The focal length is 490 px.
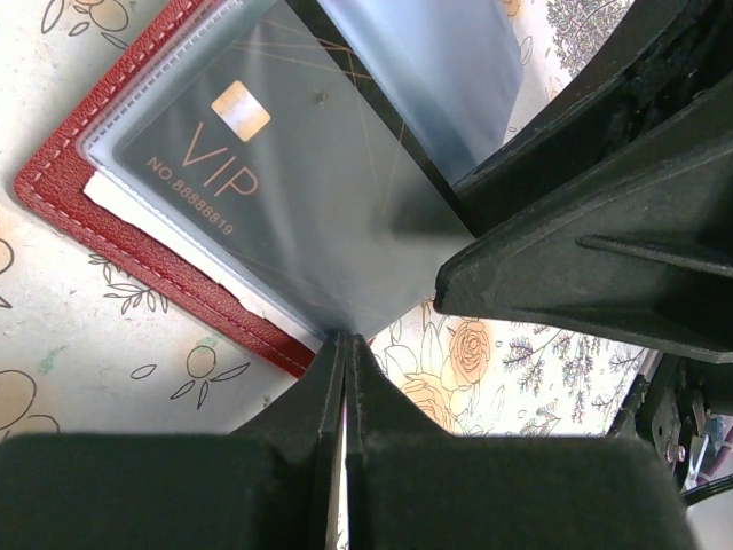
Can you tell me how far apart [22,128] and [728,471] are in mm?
526

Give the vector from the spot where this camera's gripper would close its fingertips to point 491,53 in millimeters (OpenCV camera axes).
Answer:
(53, -104, 38)

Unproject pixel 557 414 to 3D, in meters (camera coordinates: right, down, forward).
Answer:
(0.094, 0.069, 0.245)

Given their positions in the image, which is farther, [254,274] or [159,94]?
[254,274]

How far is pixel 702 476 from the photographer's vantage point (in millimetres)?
375

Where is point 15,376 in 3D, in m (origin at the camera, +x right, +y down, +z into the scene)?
(-0.073, 0.021, 0.099)

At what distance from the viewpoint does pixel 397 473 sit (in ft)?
0.110

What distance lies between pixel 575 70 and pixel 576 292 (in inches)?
8.22

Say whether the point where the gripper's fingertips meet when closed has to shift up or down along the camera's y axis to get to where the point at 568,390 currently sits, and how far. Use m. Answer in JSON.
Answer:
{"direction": "down", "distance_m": 0.039}

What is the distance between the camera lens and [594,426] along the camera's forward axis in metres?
0.271

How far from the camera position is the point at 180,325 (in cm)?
12.3

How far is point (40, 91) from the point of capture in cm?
10.5

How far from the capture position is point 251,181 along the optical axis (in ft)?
0.384

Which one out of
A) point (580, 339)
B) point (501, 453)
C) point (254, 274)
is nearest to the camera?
point (501, 453)

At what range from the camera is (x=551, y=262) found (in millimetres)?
115

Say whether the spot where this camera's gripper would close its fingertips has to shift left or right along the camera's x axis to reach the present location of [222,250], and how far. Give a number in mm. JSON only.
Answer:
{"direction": "left", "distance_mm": 30}

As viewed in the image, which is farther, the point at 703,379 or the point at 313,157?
the point at 703,379

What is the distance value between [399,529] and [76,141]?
10.6cm

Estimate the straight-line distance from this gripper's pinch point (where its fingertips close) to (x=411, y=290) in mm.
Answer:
25

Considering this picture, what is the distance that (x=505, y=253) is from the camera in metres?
0.111

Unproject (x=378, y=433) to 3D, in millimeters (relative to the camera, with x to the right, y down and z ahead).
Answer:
(2, 24, 75)

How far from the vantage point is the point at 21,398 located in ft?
0.327

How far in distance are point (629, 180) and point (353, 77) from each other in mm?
65

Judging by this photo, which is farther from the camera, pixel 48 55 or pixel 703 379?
pixel 703 379

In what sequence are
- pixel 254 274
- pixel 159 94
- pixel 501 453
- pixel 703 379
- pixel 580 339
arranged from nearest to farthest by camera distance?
pixel 501 453, pixel 159 94, pixel 254 274, pixel 580 339, pixel 703 379

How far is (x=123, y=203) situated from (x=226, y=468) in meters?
0.095

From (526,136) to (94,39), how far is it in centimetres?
11.1
